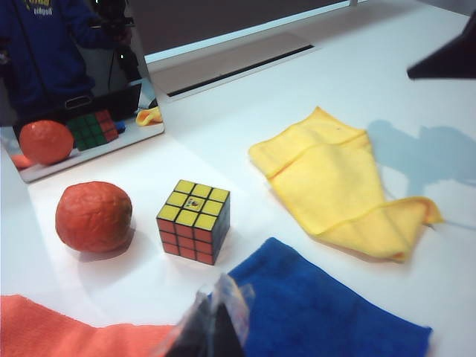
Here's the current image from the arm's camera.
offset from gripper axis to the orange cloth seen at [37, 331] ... 15 cm left and 15 cm down.
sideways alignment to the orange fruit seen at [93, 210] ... 13 cm left.
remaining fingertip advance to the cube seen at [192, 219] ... 20 cm.
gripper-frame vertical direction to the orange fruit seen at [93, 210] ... Down.
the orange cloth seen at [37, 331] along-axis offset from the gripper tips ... 11 cm.
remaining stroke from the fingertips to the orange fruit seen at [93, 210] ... 19 cm.
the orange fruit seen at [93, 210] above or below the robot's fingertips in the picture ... Above.
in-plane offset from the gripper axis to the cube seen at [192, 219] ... 4 cm left and 11 cm down.
